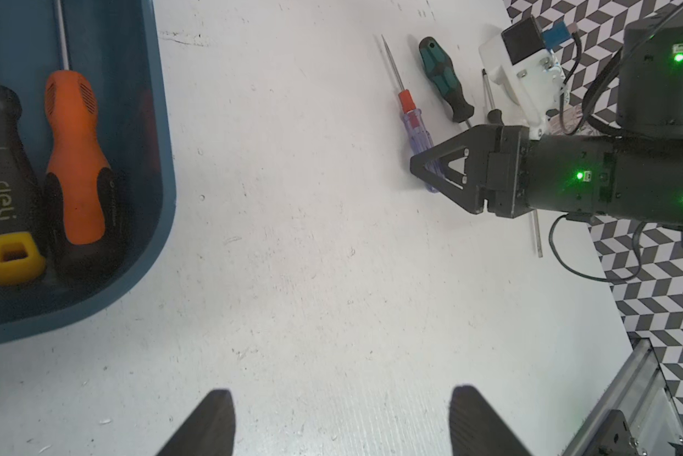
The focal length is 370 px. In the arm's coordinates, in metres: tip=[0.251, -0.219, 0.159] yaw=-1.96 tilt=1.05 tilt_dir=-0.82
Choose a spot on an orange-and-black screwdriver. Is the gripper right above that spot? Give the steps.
Orange-and-black screwdriver: pixel (86, 219)
Going straight down, the gripper lands at: (165, 380)
Error right in the picture ≈ -0.056 m
Error up in the picture ≈ 0.063 m
Picture right, in the arm's axes = (cos(yaw), sin(yaw)) = (cos(-1.96), sin(-1.96)) = (-0.379, -0.925)
Picture up, in the arm's axes = (-sin(yaw), cos(yaw)) = (0.925, -0.379)
Move = error right × picture right + error up × picture up = -0.056 × (-0.379, -0.925) + 0.063 × (0.925, -0.379) = (0.079, 0.028) m
Goal = tip + move = (0.251, -0.219) + (0.079, 0.028) = (0.330, -0.191) m
Distance to move = √(0.079² + 0.028²) = 0.084 m
Lined up (within 0.02 m)? 0.084 ≥ 0.02, so no
